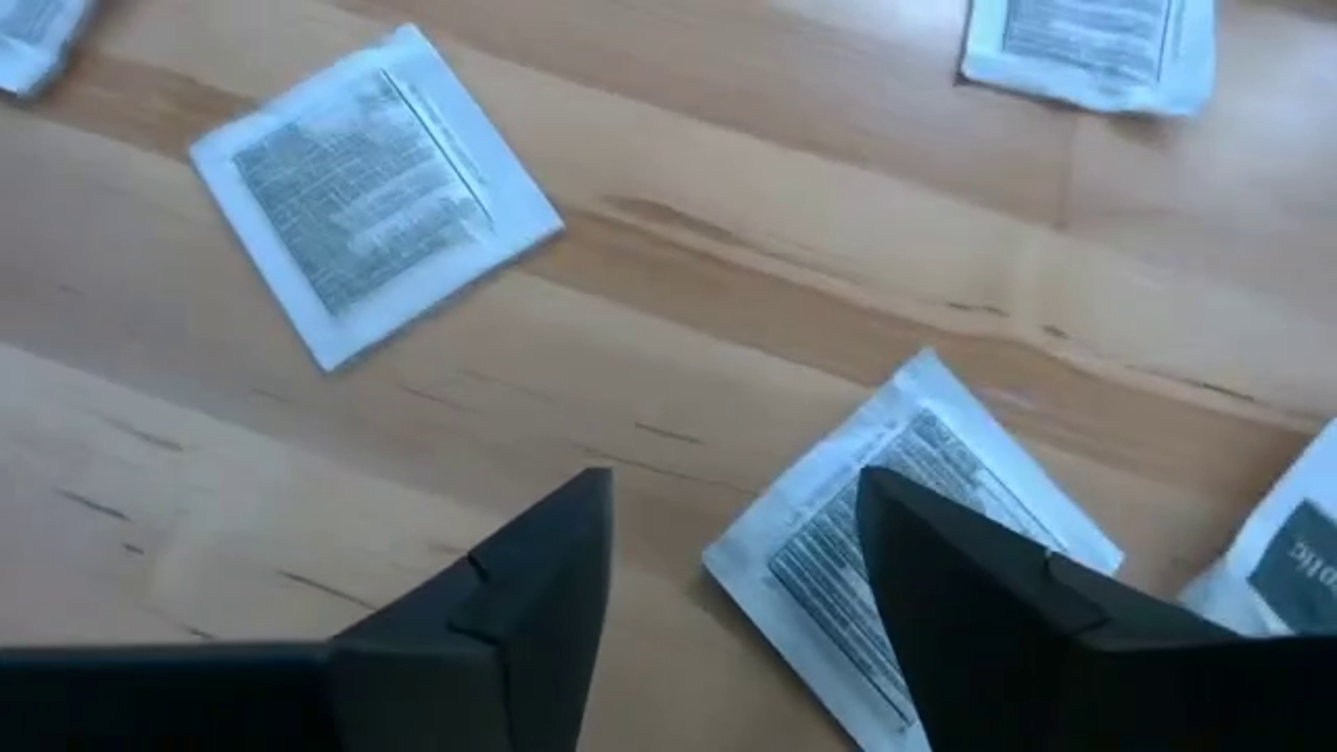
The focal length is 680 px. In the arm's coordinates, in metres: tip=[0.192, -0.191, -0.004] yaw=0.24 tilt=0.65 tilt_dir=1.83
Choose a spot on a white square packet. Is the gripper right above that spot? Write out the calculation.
White square packet: pixel (832, 575)
Spot straight below the gripper: (740, 496)
Gap right in the image ≈ 0.015 m
Gap up in the image ≈ -0.012 m
Image right, in the arm's axes = (cos(yaw), sin(yaw)) = (cos(0.24), sin(0.24)) = (0.971, 0.238)
Image up, in the arm's axes = (-sin(yaw), cos(yaw)) = (-0.238, 0.971)
Move = gap right · image right + gap up · image up = 0.015 · (0.971, 0.238) + (-0.012) · (-0.238, 0.971) = (0.017, -0.008) m
Target = tip + move = (0.192, -0.191) + (0.017, -0.008) = (0.209, -0.199) m
Length of the move = √(0.017² + (-0.008)²) = 0.019 m
Lined up (within 0.02 m)? 0.019 < 0.02, so yes
